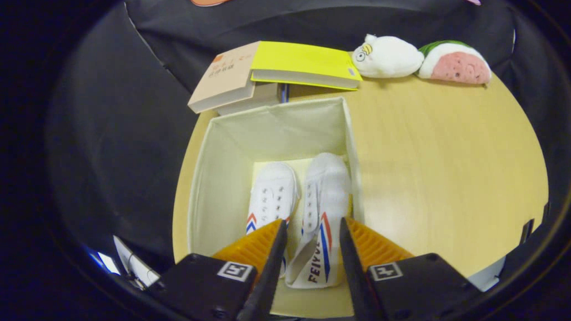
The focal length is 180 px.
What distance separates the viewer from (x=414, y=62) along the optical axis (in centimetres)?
28.8

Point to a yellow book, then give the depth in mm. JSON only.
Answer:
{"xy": [306, 65], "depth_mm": 348}

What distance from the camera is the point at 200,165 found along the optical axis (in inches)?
8.14

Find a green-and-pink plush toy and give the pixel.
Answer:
(455,65)

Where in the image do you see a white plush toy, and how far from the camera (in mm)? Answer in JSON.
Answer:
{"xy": [387, 56], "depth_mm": 297}

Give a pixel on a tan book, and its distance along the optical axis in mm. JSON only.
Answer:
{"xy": [228, 80], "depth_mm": 340}

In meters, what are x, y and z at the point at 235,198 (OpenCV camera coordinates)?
(-0.081, 0.069, 0.270)

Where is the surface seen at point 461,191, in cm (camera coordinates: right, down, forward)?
(32.2, 7.8, 20.5)

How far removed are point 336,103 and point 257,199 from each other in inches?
7.80

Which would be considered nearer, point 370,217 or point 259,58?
point 370,217

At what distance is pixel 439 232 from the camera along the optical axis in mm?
196

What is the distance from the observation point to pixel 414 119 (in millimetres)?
311

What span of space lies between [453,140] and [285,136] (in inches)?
14.08

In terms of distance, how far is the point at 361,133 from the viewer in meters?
0.333

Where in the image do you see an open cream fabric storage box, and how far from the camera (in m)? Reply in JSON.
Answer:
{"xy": [217, 167], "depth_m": 0.239}

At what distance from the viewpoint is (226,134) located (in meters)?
0.258

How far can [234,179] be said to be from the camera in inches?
10.91

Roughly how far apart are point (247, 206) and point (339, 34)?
657 mm

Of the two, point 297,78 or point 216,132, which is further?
point 297,78

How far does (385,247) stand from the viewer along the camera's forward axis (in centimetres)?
8.8

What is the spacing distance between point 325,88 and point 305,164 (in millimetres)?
261

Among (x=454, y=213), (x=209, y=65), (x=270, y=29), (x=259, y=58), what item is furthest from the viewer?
(x=209, y=65)
